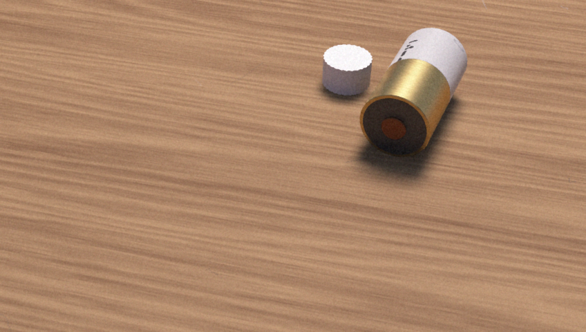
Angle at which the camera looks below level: 39°
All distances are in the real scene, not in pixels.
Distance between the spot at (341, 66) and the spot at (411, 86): 1.7 inches
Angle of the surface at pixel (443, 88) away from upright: 30°
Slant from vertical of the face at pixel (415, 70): 87°
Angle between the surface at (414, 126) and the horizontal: 90°
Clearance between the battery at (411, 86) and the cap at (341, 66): 0.4 inches
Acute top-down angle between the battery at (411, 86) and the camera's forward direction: 22°
